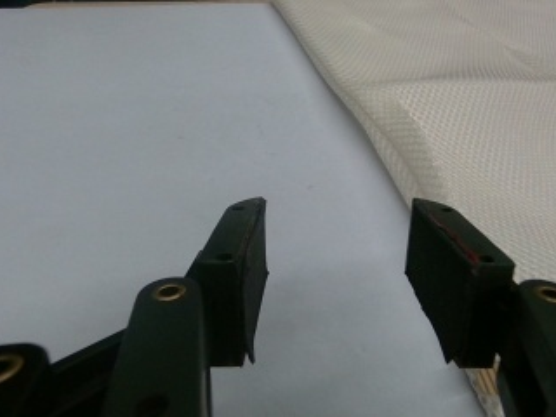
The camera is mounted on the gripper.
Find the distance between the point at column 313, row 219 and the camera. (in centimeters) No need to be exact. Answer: 19
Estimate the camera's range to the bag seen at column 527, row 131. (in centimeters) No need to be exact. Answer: 23
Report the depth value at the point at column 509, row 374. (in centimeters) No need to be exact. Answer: 7
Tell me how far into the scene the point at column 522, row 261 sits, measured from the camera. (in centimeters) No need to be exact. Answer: 17
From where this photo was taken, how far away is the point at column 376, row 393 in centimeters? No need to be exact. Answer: 14
